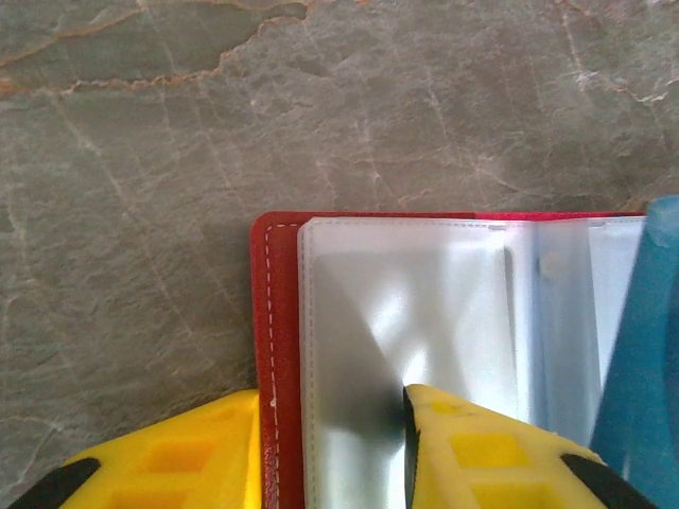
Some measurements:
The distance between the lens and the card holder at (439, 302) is 10 centimeters.
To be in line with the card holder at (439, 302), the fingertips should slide 2 centimeters right.
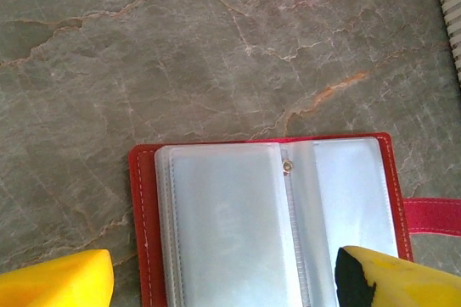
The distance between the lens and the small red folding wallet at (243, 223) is 15 centimeters.
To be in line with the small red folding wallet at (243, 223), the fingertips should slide 1 centimeter right.
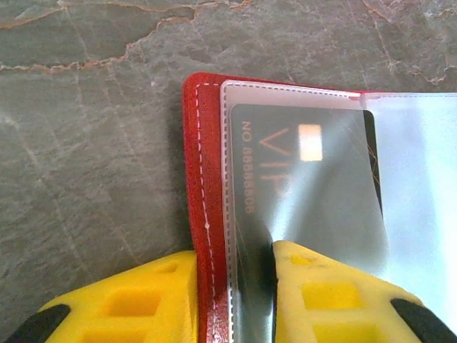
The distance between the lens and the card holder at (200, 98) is 9 centimeters.
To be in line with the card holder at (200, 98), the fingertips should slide 1 centimeter left.
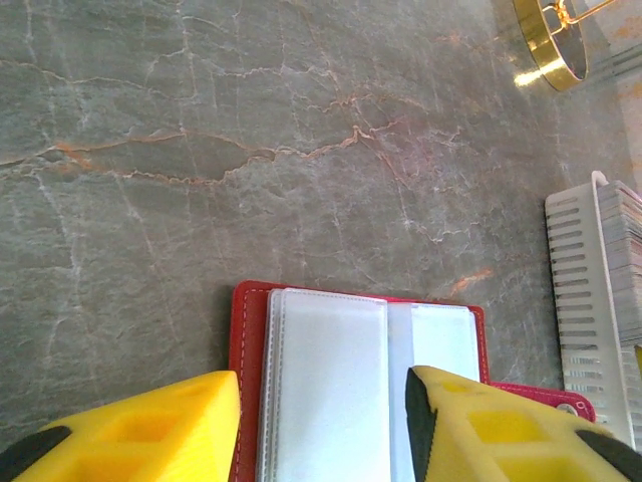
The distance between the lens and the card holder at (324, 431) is 13 centimeters.
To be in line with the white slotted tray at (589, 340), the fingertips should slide 20 centimeters right.
